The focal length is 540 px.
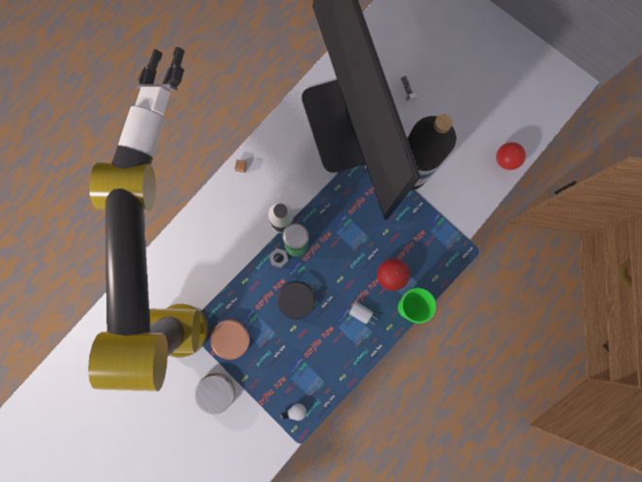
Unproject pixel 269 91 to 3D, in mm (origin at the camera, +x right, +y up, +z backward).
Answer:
(-218, 634, -2267)

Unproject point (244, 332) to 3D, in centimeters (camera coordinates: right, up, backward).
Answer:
(-16.9, -19.9, -116.5)

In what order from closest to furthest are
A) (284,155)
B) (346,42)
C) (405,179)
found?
(405,179) → (346,42) → (284,155)

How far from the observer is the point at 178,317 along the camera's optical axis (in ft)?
3.514

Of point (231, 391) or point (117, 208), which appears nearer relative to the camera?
point (117, 208)

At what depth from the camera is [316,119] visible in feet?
4.198

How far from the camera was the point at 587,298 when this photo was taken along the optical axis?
7.099ft

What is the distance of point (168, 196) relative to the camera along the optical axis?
2178 mm

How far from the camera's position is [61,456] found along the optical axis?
3.752 ft

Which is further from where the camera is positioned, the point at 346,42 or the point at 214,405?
the point at 214,405

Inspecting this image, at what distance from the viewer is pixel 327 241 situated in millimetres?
1240

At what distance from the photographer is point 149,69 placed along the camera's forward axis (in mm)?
1030

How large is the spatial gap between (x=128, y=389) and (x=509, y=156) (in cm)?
93.4

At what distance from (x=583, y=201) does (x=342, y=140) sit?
3.165ft

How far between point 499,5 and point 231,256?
90.1 cm

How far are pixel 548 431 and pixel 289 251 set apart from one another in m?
1.325

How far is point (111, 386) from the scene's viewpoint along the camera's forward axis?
0.797m

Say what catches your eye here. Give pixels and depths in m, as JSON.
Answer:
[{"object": "bottle", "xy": [281, 216], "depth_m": 1.122}, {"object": "plug", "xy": [361, 313], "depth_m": 1.191}, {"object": "can", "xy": [296, 299], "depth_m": 1.181}]
